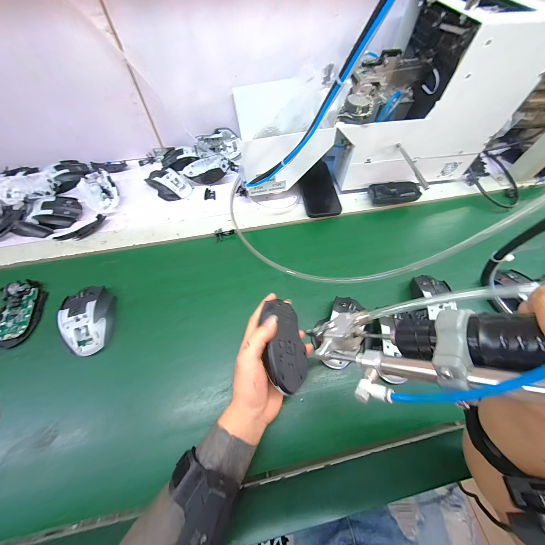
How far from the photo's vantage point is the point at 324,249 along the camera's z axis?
662 mm

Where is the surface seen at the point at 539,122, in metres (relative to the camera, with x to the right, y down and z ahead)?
(0.677, -0.381, 0.584)

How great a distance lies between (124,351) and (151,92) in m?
0.527

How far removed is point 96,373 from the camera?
1.188 feet

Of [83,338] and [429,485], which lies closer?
[429,485]

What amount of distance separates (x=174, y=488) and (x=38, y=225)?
55.3 cm

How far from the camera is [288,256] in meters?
0.637

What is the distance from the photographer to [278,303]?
316mm

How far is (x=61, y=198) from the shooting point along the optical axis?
507 mm

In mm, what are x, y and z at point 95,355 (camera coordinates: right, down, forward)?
(-286, 134, 373)

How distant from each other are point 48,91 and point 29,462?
70.0 centimetres

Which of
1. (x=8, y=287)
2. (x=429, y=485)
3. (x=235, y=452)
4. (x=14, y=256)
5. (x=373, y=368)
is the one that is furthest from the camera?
(x=14, y=256)

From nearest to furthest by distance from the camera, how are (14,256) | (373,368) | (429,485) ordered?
1. (373,368)
2. (429,485)
3. (14,256)

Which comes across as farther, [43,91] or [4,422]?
[43,91]

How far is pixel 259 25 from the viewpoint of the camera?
44.7 centimetres

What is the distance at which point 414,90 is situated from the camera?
0.460 metres

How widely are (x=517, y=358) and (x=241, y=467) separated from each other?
0.268m

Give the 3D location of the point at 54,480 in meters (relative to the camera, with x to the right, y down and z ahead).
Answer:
(-0.289, 0.276, 0.306)

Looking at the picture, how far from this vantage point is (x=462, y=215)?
55.5 centimetres

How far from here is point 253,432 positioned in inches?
10.21

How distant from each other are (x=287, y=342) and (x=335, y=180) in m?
0.421

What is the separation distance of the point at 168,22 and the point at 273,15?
0.647 ft
